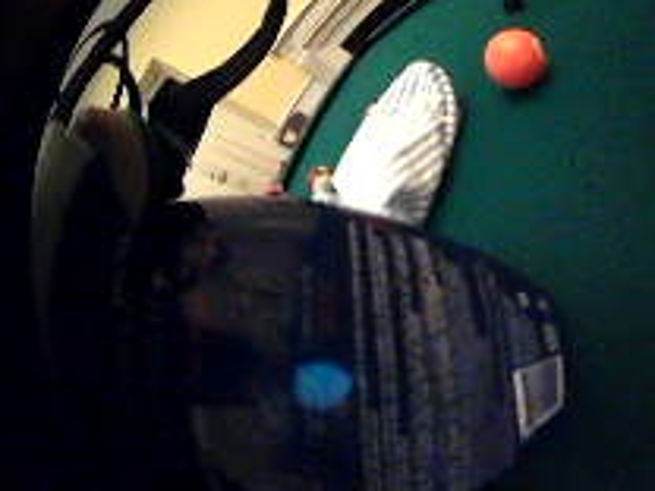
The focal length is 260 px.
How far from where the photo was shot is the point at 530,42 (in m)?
0.116

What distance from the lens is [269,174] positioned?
10.432 ft

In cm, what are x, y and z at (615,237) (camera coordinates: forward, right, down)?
(7.4, 14.8, 0.0)

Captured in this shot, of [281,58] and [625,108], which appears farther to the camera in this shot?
[281,58]

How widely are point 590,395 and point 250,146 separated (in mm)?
3384

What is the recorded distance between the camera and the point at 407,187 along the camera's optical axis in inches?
7.72

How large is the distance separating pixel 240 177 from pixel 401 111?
321.8 cm

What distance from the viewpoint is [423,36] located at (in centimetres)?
48.9

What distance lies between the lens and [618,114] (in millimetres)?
73

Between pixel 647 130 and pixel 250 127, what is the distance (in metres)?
3.350

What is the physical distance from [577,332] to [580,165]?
11.1 centimetres

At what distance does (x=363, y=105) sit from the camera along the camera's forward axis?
62.1 cm

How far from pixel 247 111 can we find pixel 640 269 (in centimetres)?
337.9

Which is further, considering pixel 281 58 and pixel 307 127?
pixel 281 58

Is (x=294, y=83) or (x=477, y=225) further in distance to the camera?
(x=294, y=83)

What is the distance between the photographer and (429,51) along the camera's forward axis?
0.400 meters

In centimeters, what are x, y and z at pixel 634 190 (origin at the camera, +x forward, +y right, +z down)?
(6.4, 16.2, -2.8)

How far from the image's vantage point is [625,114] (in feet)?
0.225

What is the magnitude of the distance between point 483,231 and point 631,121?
0.143m

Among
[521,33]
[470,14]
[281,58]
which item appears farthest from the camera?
[281,58]

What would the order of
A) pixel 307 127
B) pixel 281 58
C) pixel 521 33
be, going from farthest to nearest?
pixel 281 58 > pixel 307 127 > pixel 521 33

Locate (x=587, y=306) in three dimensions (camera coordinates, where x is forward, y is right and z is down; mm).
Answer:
(83, 130, 39)

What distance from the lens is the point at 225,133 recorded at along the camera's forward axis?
2.919 m
